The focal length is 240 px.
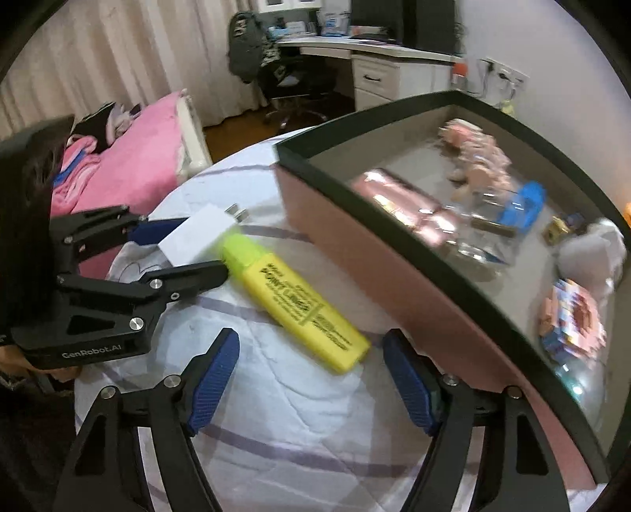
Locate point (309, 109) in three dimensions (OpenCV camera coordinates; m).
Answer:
(-0.007, -1.286, 1.636)

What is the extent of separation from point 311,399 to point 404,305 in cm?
6.0

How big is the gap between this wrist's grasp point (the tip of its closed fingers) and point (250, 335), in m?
0.033

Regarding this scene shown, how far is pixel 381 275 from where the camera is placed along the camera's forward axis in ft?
0.331

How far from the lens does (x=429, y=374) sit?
71 millimetres

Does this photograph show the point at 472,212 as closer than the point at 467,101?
Yes

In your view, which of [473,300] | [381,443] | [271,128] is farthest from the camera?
[271,128]

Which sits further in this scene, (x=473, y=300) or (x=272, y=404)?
(x=272, y=404)

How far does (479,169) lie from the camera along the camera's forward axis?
0.117 meters

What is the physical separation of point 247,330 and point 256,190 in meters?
0.111

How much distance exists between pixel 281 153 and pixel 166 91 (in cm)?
242.9

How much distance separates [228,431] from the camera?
0.094 meters

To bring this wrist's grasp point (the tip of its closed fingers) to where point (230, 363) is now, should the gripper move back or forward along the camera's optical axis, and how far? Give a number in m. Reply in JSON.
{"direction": "back", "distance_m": 0.034}

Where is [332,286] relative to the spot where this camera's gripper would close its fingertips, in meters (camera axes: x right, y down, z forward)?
(0.011, -0.028, 0.003)

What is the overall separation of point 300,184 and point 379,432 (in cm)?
12.3

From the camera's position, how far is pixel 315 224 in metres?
0.127

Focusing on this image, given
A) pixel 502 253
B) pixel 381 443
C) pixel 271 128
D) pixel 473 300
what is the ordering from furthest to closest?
pixel 271 128, pixel 502 253, pixel 381 443, pixel 473 300

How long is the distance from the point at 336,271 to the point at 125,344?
0.115m

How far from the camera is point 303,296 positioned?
0.383 ft

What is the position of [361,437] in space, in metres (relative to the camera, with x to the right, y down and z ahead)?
(0.023, 0.076, 0.090)

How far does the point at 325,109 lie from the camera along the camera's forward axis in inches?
66.81

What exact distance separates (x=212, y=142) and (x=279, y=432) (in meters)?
2.201

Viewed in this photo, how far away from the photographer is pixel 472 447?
0.251 ft

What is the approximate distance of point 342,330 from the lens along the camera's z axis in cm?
10.9

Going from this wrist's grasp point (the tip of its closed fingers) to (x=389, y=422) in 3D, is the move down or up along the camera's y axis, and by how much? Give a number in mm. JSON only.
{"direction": "down", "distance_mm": 33}

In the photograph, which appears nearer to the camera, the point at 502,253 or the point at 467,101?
the point at 502,253

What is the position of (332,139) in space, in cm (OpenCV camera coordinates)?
(1.3, -8.1, 13.5)
